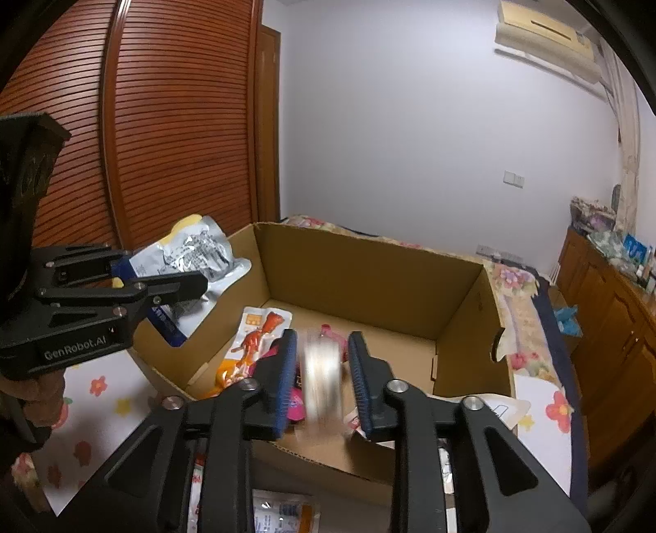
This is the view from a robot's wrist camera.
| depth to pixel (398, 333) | 0.32 meters |
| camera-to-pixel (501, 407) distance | 0.10 meters |
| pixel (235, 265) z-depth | 0.18 meters |
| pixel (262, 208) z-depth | 1.28 meters |
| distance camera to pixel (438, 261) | 0.26 meters |
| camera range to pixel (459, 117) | 1.33 meters |
